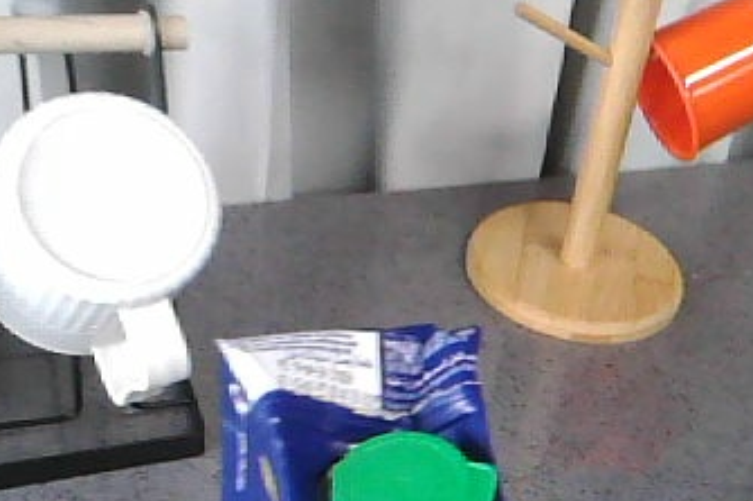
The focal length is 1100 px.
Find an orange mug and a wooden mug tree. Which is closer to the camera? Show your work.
Orange mug: pixel (720, 68), depth: about 57.4 cm
Wooden mug tree: pixel (569, 270), depth: about 64.6 cm
Compare the depths: 57.4 < 64.6
Answer: orange mug
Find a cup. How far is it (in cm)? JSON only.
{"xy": [95, 223], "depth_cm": 38.1}
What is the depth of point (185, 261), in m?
0.392
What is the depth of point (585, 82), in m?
0.703
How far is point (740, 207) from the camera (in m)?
0.755
